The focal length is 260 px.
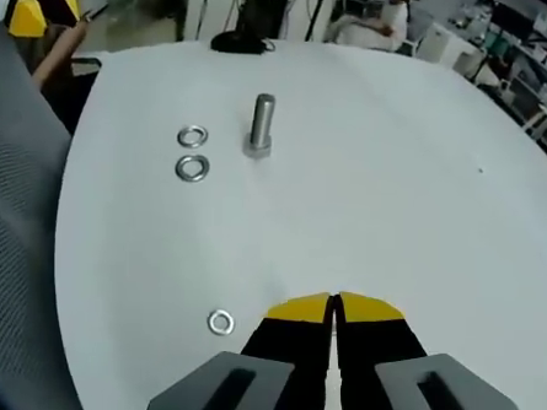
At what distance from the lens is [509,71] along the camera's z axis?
2477 mm

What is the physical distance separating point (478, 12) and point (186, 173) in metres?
5.55

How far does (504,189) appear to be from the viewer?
1.080 ft

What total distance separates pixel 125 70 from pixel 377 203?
18.07 inches

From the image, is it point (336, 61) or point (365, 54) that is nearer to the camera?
point (336, 61)

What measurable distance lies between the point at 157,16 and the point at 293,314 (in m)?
3.88

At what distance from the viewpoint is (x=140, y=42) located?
2.07m

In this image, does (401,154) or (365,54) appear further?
(365,54)

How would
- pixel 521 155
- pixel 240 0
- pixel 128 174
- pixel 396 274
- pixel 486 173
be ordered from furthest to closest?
pixel 240 0
pixel 521 155
pixel 486 173
pixel 128 174
pixel 396 274

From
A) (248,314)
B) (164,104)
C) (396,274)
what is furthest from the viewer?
(164,104)

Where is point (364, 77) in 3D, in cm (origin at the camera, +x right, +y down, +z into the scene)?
(18.3, -26.6, 47.3)

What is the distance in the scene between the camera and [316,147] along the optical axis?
1.006 feet

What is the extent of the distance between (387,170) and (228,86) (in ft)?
0.86

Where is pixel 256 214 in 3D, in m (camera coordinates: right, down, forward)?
(-0.016, 0.009, 0.239)

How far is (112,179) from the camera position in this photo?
0.23 m

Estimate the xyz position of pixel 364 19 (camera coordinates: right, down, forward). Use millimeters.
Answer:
(736, -1650, 1767)

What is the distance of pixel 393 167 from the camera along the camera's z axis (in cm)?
30.9

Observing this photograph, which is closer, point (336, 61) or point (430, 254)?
point (430, 254)

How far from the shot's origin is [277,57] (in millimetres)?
461

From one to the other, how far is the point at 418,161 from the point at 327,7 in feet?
6.66

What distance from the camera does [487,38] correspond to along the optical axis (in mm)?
2166

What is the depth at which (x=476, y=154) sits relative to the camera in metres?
0.38

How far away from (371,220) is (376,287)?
0.07 metres
